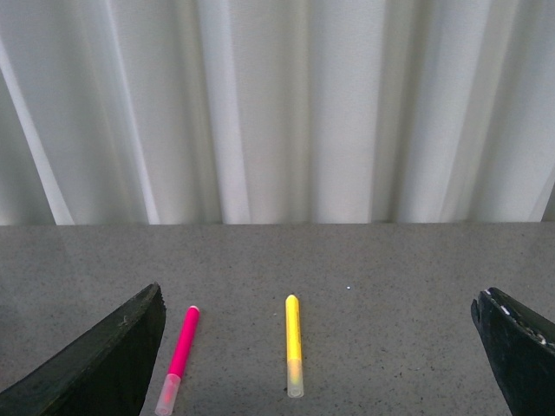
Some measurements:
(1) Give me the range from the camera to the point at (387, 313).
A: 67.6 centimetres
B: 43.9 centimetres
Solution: B: 43.9 centimetres
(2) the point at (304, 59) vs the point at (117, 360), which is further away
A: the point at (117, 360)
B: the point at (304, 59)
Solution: B: the point at (304, 59)
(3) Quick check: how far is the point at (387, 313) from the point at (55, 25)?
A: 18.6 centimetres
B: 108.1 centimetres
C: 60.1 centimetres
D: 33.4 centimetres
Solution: C: 60.1 centimetres
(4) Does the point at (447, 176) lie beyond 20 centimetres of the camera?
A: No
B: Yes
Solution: B: Yes
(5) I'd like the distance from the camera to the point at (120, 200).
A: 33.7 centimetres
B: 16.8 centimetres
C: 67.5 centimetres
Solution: C: 67.5 centimetres
